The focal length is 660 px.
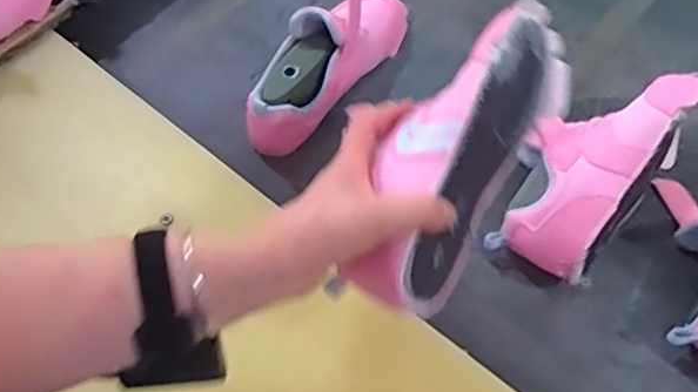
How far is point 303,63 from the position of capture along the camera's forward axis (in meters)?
0.61

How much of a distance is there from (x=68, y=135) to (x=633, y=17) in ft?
2.02

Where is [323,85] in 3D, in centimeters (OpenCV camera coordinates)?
(-2.6, -10.5, 62.3)

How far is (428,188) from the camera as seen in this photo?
0.42 m

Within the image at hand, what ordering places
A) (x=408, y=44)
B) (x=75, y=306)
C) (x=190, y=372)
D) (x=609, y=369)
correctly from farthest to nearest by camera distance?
1. (x=408, y=44)
2. (x=609, y=369)
3. (x=190, y=372)
4. (x=75, y=306)

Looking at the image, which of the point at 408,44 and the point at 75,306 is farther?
the point at 408,44

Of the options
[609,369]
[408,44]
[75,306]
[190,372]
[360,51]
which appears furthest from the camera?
[408,44]

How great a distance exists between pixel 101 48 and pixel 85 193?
0.20 metres

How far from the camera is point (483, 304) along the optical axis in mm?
595

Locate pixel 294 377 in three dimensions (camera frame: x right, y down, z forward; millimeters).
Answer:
(-45, 141, 513)

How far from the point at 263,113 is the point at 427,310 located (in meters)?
0.25

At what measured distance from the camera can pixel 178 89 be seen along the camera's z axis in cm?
70.9

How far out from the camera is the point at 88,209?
57.8 centimetres

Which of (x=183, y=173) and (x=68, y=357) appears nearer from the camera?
(x=68, y=357)

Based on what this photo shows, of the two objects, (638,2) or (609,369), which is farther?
(638,2)

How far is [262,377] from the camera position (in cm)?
51.1

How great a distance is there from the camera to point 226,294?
390 millimetres

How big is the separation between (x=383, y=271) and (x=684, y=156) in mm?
406

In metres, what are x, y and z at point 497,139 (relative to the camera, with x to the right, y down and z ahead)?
(0.096, -0.038, 0.452)

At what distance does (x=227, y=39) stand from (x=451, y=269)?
414mm

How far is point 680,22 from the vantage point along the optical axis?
2.524 feet

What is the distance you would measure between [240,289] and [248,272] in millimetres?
12

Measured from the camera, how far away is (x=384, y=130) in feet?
1.54
